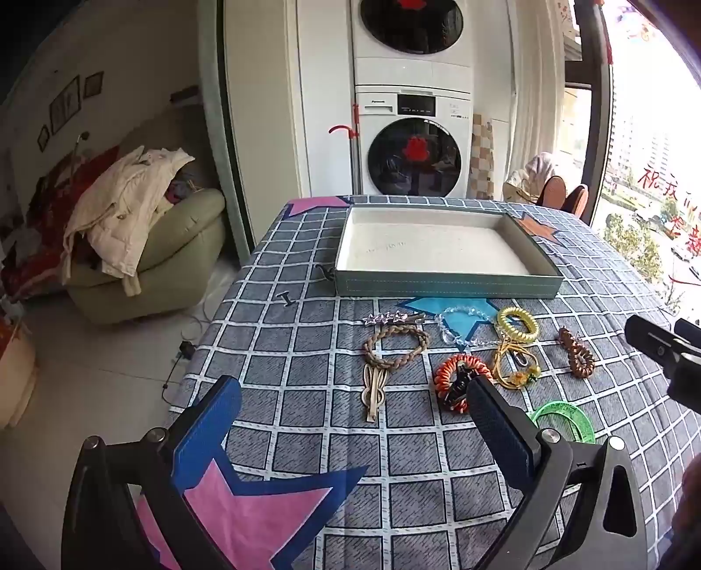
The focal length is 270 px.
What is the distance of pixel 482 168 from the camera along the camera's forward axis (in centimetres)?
128.5

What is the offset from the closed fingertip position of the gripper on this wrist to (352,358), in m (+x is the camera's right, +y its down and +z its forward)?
(-0.001, 0.019, 0.113)

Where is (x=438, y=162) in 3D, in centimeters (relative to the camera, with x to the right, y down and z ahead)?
(44.1, -71.7, 122.7)

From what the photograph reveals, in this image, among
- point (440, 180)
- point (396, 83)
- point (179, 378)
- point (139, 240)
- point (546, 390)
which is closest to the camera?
point (546, 390)

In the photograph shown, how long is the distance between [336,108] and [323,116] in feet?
0.257

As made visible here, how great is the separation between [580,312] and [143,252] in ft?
4.058

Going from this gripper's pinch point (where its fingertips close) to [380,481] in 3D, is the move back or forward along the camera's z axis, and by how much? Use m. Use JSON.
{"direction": "forward", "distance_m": 0.025}

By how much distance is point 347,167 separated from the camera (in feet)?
4.253

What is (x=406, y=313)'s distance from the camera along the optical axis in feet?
0.935

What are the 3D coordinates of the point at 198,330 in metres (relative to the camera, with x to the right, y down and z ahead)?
(-0.687, 0.136, 1.056)

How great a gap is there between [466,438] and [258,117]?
1.174m

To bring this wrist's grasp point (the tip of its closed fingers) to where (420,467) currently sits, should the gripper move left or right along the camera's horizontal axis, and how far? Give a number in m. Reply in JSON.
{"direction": "right", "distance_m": 0.048}

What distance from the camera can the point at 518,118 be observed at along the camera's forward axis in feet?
3.092

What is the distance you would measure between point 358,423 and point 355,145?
113.0cm

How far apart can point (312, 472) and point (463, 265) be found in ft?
1.019

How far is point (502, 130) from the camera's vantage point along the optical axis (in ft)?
3.943

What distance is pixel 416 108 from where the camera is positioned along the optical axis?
1.057 meters

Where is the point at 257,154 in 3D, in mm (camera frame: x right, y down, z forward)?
(-401, -608, 960)

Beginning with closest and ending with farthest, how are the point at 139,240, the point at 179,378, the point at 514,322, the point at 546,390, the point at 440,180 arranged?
1. the point at 546,390
2. the point at 514,322
3. the point at 139,240
4. the point at 179,378
5. the point at 440,180

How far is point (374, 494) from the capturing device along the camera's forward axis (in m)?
0.148

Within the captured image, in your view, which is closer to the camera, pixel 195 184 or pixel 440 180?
pixel 195 184

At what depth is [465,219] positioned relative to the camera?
44.3cm

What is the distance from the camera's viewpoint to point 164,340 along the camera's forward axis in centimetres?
100.1

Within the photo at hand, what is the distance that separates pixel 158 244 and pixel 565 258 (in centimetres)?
119.0

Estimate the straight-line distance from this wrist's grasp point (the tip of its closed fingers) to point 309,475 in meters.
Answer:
0.100

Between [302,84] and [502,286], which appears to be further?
[302,84]

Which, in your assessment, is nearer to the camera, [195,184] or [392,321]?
[392,321]
